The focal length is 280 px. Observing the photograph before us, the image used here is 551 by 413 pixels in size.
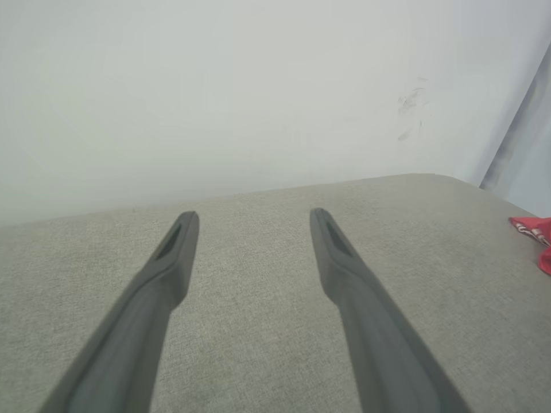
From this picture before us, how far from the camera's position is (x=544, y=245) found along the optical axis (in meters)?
0.383

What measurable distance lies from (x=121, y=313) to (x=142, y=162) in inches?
19.35

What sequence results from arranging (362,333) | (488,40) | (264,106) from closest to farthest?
(362,333) → (264,106) → (488,40)

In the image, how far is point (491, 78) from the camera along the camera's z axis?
2.569 feet

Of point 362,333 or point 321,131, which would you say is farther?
point 321,131

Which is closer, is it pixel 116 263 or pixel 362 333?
pixel 362 333

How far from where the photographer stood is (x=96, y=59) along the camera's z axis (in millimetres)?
397

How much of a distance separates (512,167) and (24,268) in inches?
49.24

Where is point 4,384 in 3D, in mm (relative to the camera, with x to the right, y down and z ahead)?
(-170, 112, 164)

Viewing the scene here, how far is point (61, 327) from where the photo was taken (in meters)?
0.202

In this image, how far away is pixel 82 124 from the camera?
0.431m

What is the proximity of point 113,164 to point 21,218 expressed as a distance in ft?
0.592

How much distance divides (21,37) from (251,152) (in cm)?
39.6

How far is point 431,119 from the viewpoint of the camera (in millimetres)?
767

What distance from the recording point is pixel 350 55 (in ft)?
1.877

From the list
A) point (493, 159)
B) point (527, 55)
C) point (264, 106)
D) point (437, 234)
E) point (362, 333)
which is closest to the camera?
point (362, 333)

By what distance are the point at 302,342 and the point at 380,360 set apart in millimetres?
172

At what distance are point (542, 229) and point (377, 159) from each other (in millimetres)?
419

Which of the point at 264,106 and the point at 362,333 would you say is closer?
the point at 362,333

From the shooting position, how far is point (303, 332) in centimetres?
22.0

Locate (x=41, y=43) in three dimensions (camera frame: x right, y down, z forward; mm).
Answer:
(-326, -226, 359)

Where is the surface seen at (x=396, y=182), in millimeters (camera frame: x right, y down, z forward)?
(223, -46, 521)

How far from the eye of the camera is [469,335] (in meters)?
0.236
